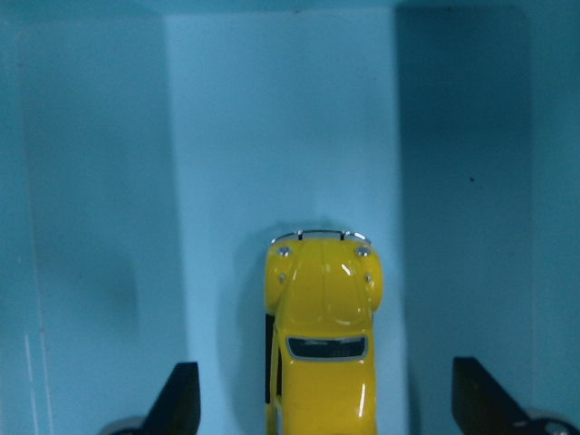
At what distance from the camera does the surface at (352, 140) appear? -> 177 mm
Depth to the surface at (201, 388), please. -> 181 mm
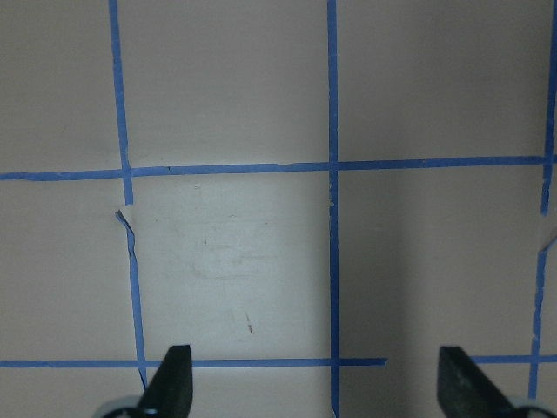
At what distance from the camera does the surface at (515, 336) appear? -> 484 mm
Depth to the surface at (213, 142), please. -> 463 mm
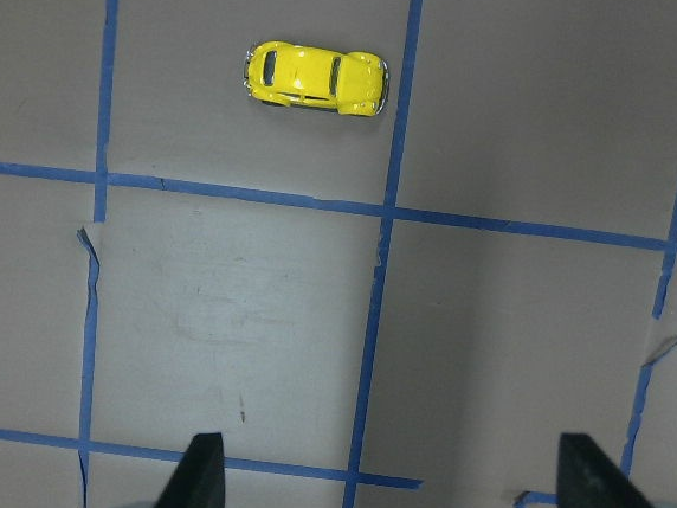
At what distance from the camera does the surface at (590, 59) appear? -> 437 mm
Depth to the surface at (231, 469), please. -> 497 mm
